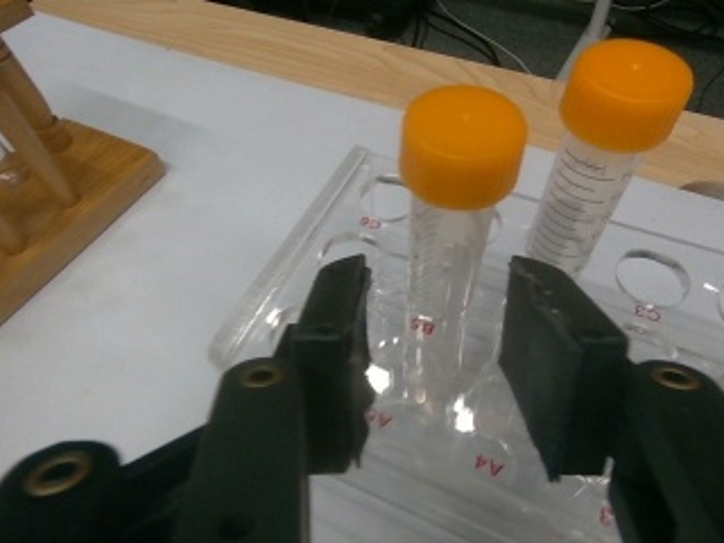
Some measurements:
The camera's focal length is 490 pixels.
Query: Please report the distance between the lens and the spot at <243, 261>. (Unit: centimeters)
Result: It's 22.3 centimeters away.
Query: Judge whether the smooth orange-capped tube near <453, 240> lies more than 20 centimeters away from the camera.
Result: No
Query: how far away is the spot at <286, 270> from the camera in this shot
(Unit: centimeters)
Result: The depth is 12.6 centimeters.
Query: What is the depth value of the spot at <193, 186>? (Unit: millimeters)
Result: I'd estimate 254 millimeters.
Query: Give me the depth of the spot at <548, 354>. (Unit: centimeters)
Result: 7.5 centimeters, roughly.
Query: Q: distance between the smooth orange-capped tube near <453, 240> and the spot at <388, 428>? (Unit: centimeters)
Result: I get 4.2 centimeters.
